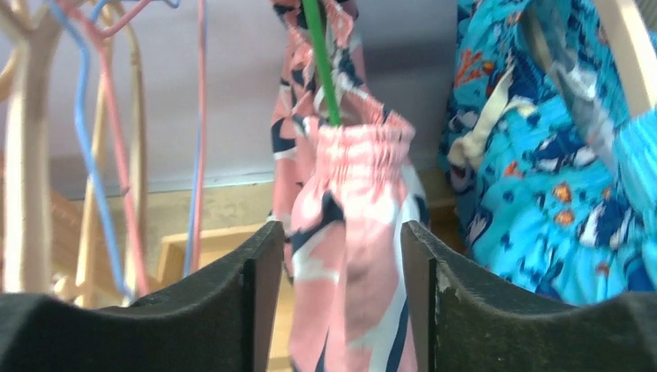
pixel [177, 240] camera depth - 0.63 m.
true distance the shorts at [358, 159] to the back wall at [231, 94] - 0.47 m.
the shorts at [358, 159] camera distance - 0.17 m.
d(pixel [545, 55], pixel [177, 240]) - 0.57 m.
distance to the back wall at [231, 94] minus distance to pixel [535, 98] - 0.34 m.
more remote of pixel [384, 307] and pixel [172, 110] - Pixel [172, 110].
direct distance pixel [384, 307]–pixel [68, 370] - 0.13 m.
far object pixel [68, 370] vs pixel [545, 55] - Pixel [545, 55].
